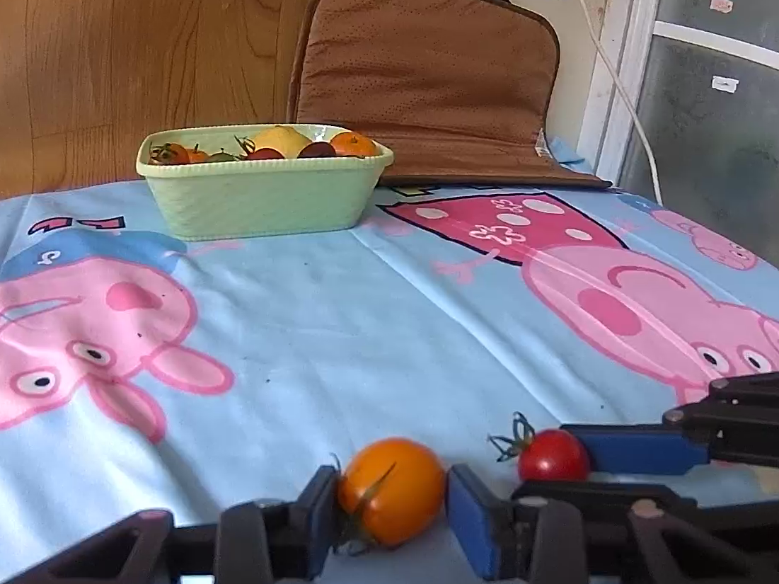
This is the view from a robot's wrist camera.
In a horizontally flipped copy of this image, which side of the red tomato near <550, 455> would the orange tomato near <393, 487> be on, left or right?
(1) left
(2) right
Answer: (2) right
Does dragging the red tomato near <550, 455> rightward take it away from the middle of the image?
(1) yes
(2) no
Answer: (1) yes
